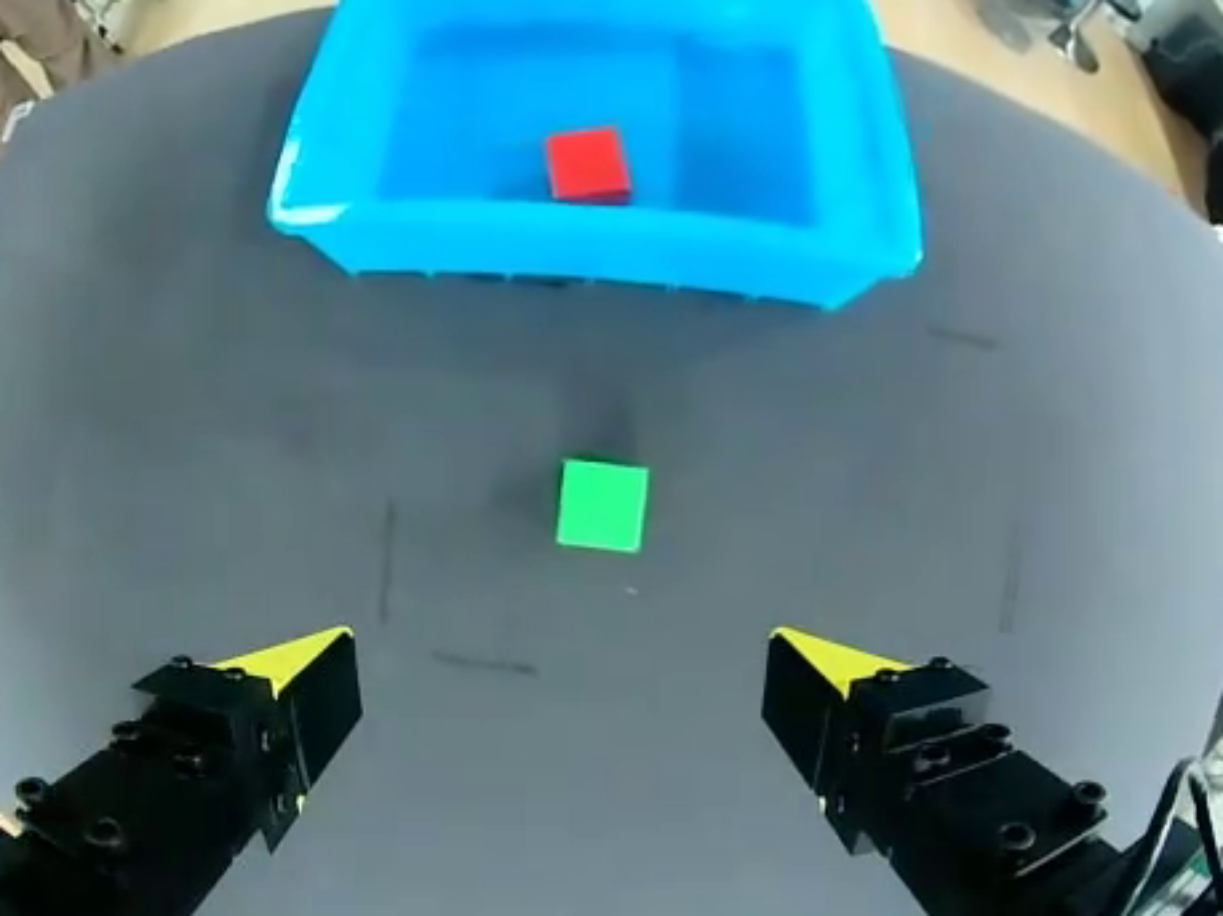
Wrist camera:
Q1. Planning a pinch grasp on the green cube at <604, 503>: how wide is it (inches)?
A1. 1.3 in.

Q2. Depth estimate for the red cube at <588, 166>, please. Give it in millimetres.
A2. 201 mm.

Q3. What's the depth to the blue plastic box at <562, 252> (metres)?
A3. 0.197 m.

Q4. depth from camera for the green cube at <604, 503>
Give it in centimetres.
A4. 19.8 cm.

